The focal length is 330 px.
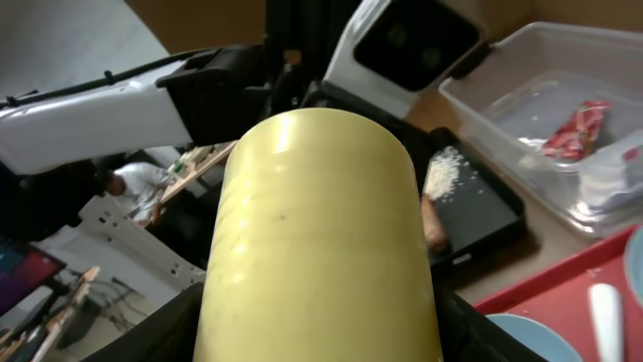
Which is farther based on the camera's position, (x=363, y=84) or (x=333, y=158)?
(x=363, y=84)

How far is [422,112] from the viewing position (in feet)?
2.466

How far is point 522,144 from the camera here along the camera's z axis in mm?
379

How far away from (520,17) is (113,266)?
914 mm

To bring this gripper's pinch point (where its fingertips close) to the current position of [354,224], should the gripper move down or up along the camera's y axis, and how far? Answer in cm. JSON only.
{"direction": "up", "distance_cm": 2.4}

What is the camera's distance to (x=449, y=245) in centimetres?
45.9

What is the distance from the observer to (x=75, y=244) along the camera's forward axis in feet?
1.125

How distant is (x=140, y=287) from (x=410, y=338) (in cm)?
40.8

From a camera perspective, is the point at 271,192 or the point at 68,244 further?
the point at 68,244

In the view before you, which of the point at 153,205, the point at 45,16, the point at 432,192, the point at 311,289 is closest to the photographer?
the point at 311,289

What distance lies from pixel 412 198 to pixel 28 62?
3481 millimetres

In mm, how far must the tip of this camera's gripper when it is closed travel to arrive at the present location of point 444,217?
450

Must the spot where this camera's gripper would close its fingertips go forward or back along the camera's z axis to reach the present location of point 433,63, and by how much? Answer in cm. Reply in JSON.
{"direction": "forward", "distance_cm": 5.0}

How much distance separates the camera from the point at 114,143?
269 mm

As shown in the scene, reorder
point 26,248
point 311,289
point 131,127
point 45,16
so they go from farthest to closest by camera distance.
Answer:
point 45,16 > point 26,248 > point 131,127 > point 311,289

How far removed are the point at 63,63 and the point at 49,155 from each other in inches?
120.68

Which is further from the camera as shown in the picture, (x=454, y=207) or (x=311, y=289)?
(x=454, y=207)

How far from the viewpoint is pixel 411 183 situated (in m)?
0.099

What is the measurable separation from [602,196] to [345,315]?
1.388ft

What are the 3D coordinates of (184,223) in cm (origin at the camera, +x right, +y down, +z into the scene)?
(-85.4, 27.8, 207.4)

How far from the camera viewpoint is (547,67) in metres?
0.555

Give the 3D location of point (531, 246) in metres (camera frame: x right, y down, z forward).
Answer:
(0.260, 0.081, 0.393)

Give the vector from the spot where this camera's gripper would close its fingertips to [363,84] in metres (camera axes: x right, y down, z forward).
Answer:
(0.023, -0.083, 0.069)

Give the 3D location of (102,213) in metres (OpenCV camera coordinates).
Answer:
(-0.239, 0.037, 0.358)

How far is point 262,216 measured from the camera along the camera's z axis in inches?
3.14

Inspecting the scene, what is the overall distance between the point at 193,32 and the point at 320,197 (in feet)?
2.391

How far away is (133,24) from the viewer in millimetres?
2561
